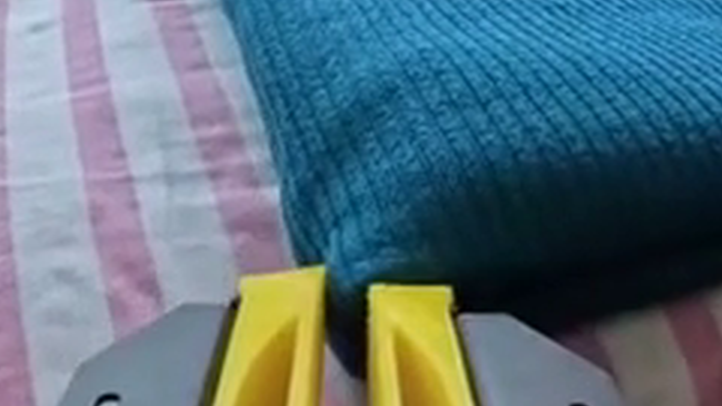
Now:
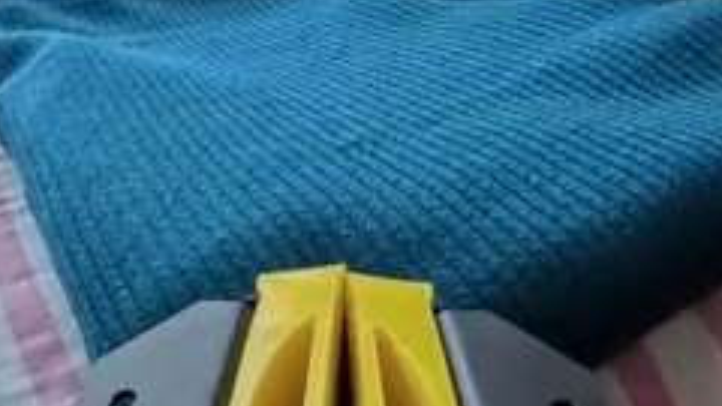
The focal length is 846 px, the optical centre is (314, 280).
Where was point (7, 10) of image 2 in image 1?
out of view
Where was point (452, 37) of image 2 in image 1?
out of view
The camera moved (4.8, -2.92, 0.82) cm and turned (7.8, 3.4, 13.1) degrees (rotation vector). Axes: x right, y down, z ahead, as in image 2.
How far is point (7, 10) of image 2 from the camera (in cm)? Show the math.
Match in image 1: out of view, so can't triangulate
Depth: about 55.8 cm
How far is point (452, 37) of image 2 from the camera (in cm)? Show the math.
Match in image 1: out of view, so can't triangulate
Depth: about 44.8 cm
